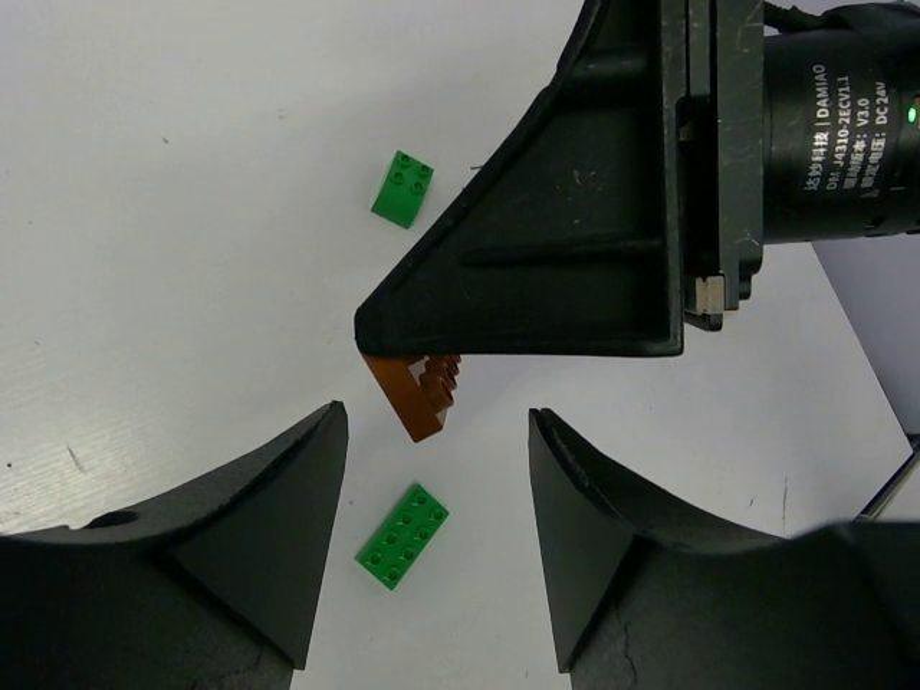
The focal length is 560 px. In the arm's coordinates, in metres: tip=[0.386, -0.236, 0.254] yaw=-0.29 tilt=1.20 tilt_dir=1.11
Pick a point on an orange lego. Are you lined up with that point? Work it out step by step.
Orange lego: pixel (417, 400)
Spot straight below the gripper: (425, 419)
Offset right in the image ≈ -0.003 m
Offset up in the image ≈ 0.005 m
Image right, in the arm's axes = (cos(yaw), sin(yaw)) = (cos(-0.29), sin(-0.29)) = (0.958, -0.286)
Image up, in the arm's axes = (-sin(yaw), cos(yaw)) = (0.286, 0.958)
Move = offset right × image right + offset up × image up = -0.003 × (0.958, -0.286) + 0.005 × (0.286, 0.958) = (-0.001, 0.006) m
Target = tip + move = (0.386, -0.236) + (-0.001, 0.006) = (0.385, -0.230) m
Distance to move = √((-0.001)² + 0.006²) = 0.006 m
Lined up (within 0.02 m)? 0.006 < 0.02, so yes
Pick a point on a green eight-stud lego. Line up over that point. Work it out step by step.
Green eight-stud lego: pixel (403, 535)
Spot straight below the gripper: (425, 419)
Offset right in the image ≈ 0.073 m (measured in the arm's xy plane; from this camera angle, the point appears left of the landing spot)
Offset up in the image ≈ -0.041 m
Image right, in the arm's axes = (cos(yaw), sin(yaw)) = (cos(-0.29), sin(-0.29)) = (0.958, -0.286)
Image up, in the arm's axes = (-sin(yaw), cos(yaw)) = (0.286, 0.958)
Move = offset right × image right + offset up × image up = 0.073 × (0.958, -0.286) + (-0.041) × (0.286, 0.958) = (0.058, -0.060) m
Target = tip + move = (0.386, -0.236) + (0.058, -0.060) = (0.444, -0.296) m
Distance to move = √(0.058² + (-0.060)²) = 0.083 m
Lined up already (within 0.02 m)? 0.083 ≥ 0.02, so no
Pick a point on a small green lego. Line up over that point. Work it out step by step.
Small green lego: pixel (403, 187)
Spot straight below the gripper: (425, 419)
Offset right in the image ≈ 0.055 m (measured in the arm's xy plane; from this camera angle, the point appears left of the landing spot)
Offset up in the image ≈ 0.205 m
Image right, in the arm's axes = (cos(yaw), sin(yaw)) = (cos(-0.29), sin(-0.29)) = (0.958, -0.286)
Image up, in the arm's axes = (-sin(yaw), cos(yaw)) = (0.286, 0.958)
Move = offset right × image right + offset up × image up = 0.055 × (0.958, -0.286) + 0.205 × (0.286, 0.958) = (0.111, 0.181) m
Target = tip + move = (0.386, -0.236) + (0.111, 0.181) = (0.497, -0.055) m
Distance to move = √(0.111² + 0.181²) = 0.212 m
Lined up already (within 0.02 m)? 0.212 ≥ 0.02, so no
